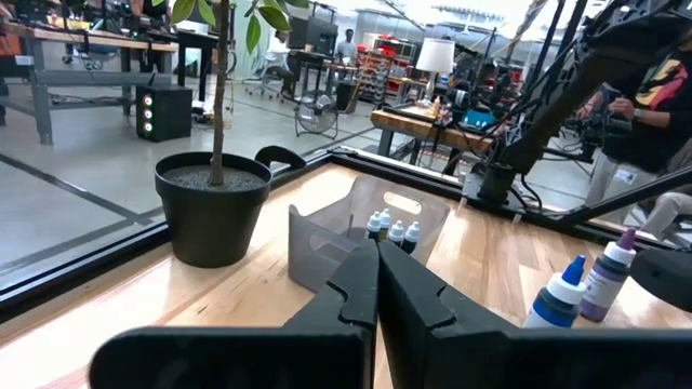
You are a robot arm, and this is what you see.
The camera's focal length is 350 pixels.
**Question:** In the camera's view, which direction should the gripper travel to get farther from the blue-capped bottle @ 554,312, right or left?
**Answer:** left

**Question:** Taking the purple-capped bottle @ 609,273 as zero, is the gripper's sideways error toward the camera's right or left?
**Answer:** left

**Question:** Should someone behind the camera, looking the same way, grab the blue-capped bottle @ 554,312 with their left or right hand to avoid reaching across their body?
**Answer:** right

